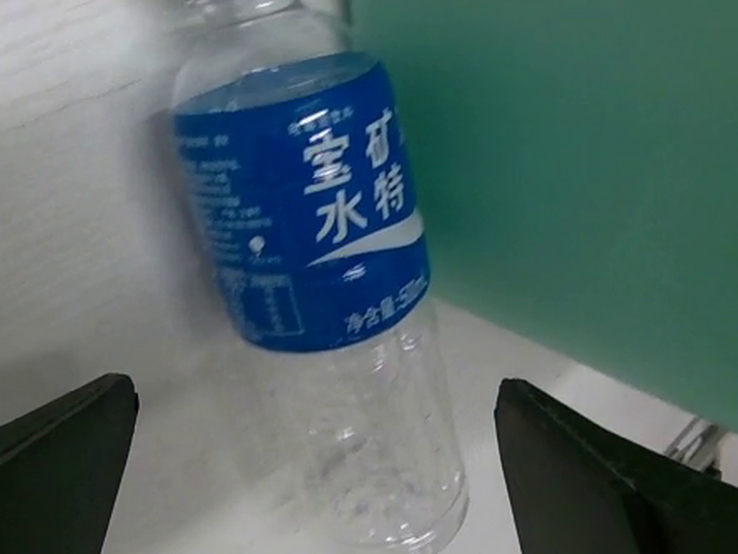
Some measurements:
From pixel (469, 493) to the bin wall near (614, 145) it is 24 centimeters.
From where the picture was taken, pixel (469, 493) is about 34 centimeters away.
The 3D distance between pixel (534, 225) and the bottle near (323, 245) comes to 6 centimeters.
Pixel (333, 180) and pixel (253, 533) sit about 15 centimeters from each other.
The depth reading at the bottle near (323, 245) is 17 centimeters.
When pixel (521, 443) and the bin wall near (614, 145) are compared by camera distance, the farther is the bin wall near (614, 145).
